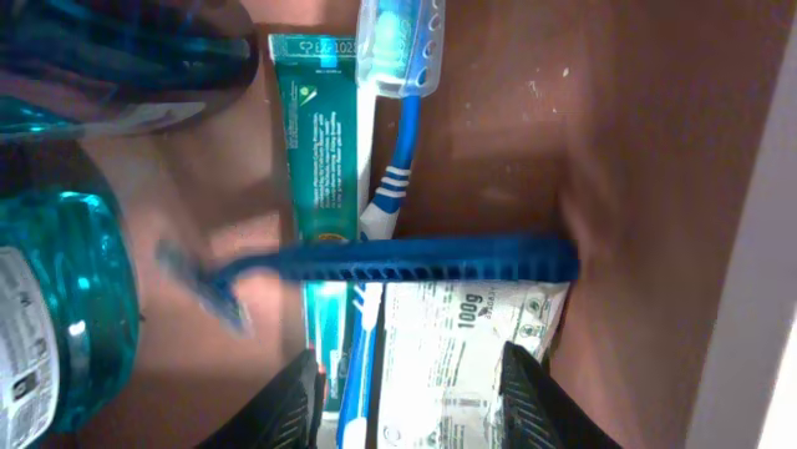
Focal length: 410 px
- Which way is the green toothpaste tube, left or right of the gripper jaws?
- left
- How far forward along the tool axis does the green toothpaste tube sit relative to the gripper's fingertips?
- 6.1 centimetres
